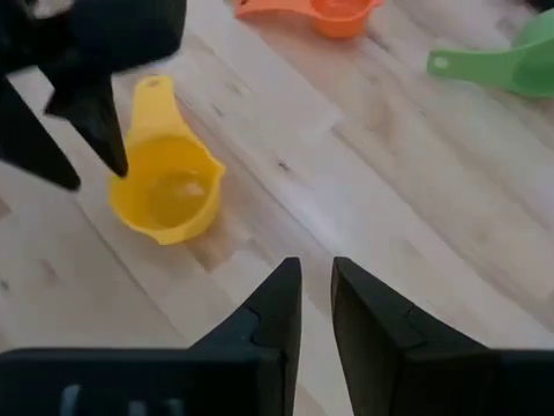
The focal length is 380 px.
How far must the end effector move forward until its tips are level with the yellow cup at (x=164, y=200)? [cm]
18.9

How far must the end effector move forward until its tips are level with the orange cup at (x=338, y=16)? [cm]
29.1

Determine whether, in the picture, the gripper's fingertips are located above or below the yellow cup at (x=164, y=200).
below

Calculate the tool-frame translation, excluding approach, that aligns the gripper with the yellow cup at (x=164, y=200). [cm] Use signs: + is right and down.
-10.5, 4.4

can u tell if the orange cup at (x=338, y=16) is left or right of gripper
right

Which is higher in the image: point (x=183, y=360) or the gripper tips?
the gripper tips

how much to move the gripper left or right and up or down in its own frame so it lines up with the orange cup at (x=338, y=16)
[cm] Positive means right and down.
4.2, -10.1

